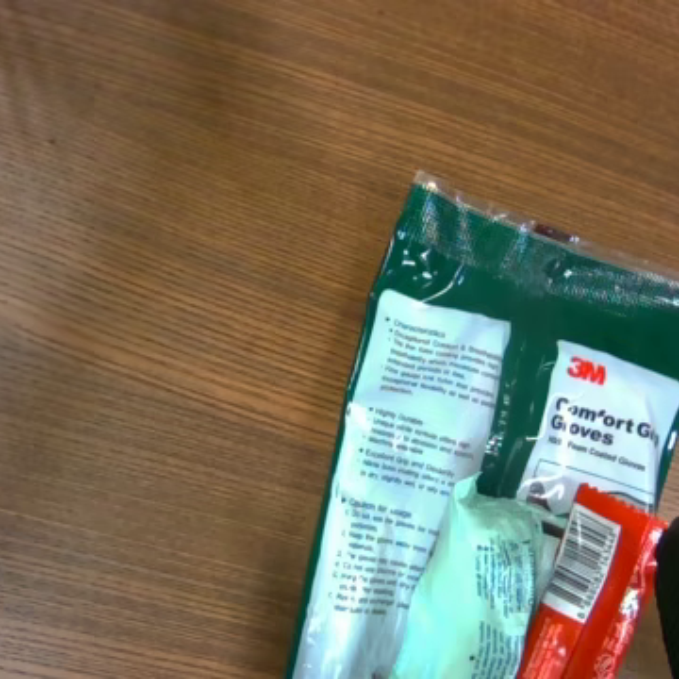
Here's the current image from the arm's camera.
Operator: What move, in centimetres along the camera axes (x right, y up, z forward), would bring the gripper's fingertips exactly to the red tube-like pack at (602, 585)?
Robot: (8.2, -4.2, 9.1)
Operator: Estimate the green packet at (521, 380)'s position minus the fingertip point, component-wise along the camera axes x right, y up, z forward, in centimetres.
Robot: (6.9, 1.9, 13.4)
